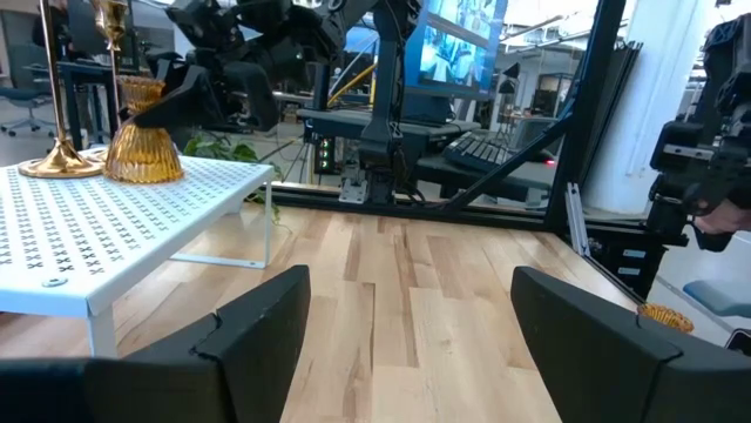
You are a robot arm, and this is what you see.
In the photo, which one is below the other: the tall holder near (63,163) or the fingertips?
The fingertips
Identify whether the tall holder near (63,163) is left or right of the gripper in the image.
Left
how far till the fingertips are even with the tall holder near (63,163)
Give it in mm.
Approx. 283 mm
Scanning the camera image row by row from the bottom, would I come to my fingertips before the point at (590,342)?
No
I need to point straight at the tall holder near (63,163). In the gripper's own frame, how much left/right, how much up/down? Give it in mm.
335 mm to the left, 27 mm down
